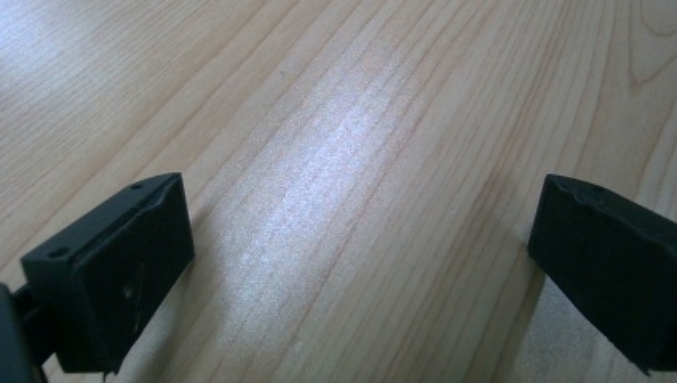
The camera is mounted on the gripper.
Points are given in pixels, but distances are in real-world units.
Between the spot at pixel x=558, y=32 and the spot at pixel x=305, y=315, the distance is 13.5 cm.
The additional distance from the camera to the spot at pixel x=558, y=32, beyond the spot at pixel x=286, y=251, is 3.3 cm.
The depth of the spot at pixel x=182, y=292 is 9.1 cm.
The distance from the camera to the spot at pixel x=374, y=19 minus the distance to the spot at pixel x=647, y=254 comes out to 7.1 cm.
